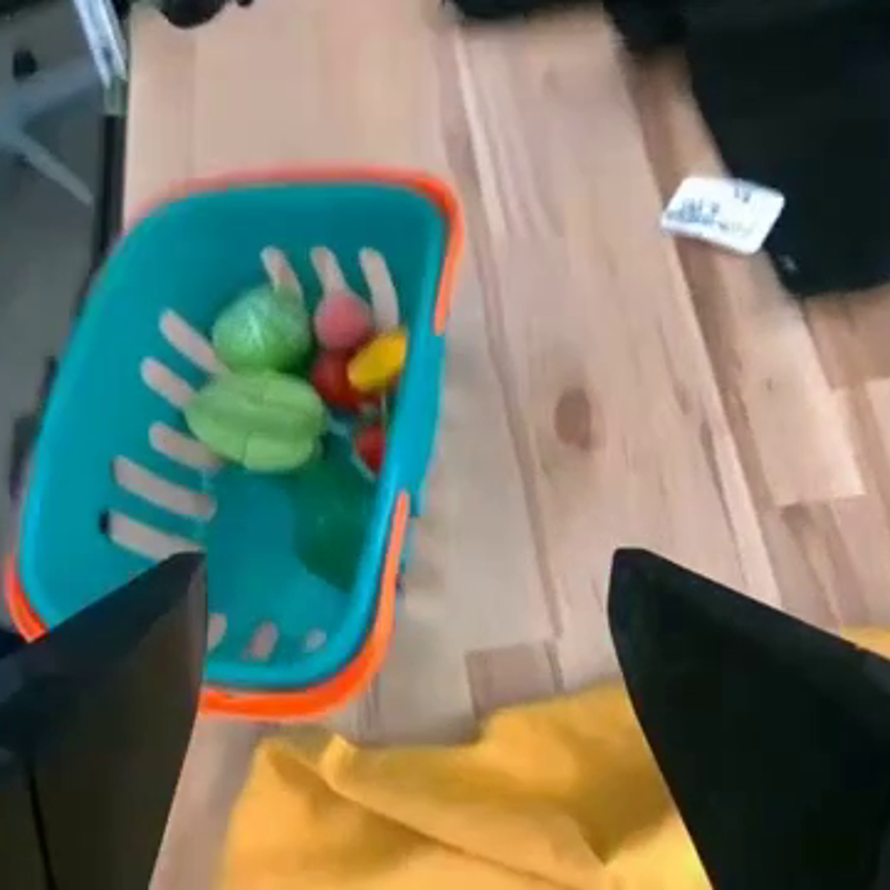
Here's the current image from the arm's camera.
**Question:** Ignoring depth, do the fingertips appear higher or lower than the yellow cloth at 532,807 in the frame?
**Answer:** In the frame, the fingertips appear higher than the yellow cloth at 532,807.

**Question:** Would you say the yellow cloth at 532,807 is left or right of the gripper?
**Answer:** Going by the photo, right.

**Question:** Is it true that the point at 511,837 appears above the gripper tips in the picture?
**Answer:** No.

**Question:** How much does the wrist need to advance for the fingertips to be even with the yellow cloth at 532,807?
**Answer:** Roughly 14.7cm.

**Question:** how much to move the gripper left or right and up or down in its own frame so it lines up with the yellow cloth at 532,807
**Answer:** Move 6.4cm right and 18.5cm down.

